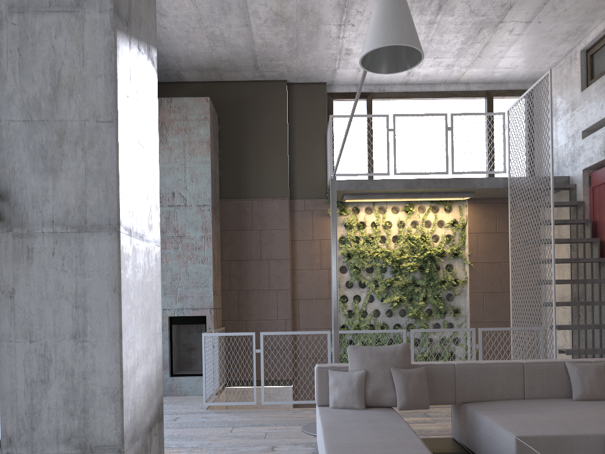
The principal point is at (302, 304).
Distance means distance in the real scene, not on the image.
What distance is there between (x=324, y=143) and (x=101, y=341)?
773 centimetres

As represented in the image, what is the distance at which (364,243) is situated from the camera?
29.2 ft

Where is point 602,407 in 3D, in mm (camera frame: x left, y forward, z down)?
(-2420, 4174, 825)

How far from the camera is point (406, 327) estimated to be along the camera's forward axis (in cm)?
893

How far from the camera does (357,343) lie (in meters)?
8.90

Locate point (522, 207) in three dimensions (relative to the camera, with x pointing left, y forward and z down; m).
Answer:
(-3.29, 7.75, -1.46)

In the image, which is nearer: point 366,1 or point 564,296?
point 366,1

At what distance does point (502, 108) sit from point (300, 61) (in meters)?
3.64

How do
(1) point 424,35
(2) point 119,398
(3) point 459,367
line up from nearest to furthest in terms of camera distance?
(2) point 119,398, (3) point 459,367, (1) point 424,35

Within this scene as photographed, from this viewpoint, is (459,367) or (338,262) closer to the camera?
(459,367)

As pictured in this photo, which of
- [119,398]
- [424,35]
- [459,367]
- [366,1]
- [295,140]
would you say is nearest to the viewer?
[119,398]

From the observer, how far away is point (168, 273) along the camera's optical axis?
785 centimetres

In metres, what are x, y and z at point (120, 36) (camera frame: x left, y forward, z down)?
(0.61, 1.75, -0.90)

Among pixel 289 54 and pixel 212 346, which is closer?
pixel 212 346

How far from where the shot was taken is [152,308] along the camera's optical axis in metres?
2.07

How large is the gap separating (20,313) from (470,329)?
590 centimetres

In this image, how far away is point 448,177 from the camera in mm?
8963

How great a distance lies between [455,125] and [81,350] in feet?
28.4

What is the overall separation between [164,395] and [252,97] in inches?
200

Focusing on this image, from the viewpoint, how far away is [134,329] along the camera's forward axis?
184 centimetres

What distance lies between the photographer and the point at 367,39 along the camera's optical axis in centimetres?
351

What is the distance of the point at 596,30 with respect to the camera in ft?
23.5

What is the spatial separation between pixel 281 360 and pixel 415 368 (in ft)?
14.4
